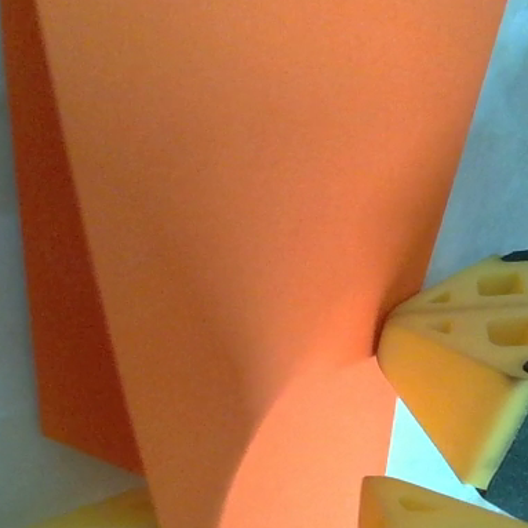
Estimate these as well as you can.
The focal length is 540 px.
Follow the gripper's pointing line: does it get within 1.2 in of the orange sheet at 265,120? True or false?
False.
